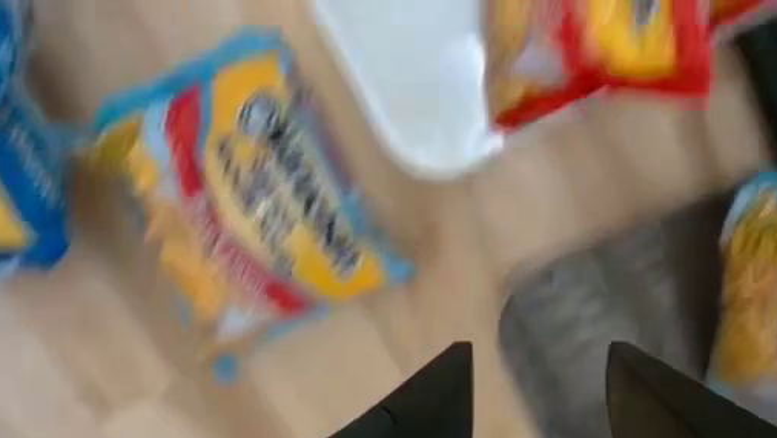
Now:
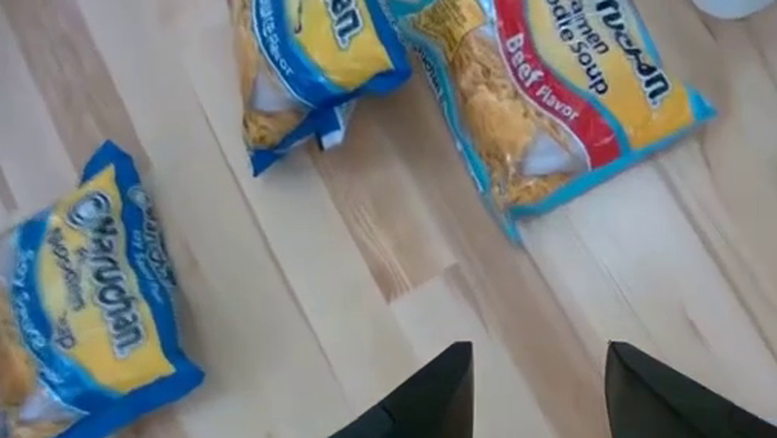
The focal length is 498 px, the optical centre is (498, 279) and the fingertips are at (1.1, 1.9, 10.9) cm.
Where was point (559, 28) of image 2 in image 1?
[245, 207]
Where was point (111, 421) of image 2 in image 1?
out of view
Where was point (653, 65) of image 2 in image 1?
[346, 234]
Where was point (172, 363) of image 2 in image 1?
out of view
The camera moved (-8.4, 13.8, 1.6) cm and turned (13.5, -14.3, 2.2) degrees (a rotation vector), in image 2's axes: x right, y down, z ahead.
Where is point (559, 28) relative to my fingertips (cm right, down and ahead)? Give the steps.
In image 1: (245, 207)
Lens distortion: small
With the camera's turn undone = (245, 207) rotated by (-13.5, 14.3, -2.2) degrees = (387, 333)
Parallax in y = 333 - 28 = 305 px
Pixels from centre = 333 - 279 = 54 px
Depth = (focal length * move down - pixels from centre * move ahead) / parallax = (498 * 13.8 - 54 * 1.6) / 305 = (6872.4 - 86.4) / 305 = 6786 / 305 = 22.2 cm
Right of the camera = (x - centre x) * depth / focal length = (559 - 498) * 22.2 / 498 = 2.7 cm
Down from the camera = (y - centre y) * depth / focal length = (28 - 279) * 22.2 / 498 = -11.2 cm
Offset = (right, down, depth) - fingertips = (2.7, -11.2, 22.2) - (1.1, 1.9, 10.9) = (1.6, -13.1, 11.3) cm
Between the fingers? no
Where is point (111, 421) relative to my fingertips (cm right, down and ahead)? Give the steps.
In image 1: out of view, so can't triangulate
Depth by eye: about 25.1 cm
Right of the camera: about -19.8 cm
Down from the camera: about 7.3 cm
Offset = (right, down, depth) - fingertips = (-19.8, 7.3, 25.1) - (1.1, 1.9, 10.9) = (-20.9, 5.4, 14.2) cm
Between the fingers? no
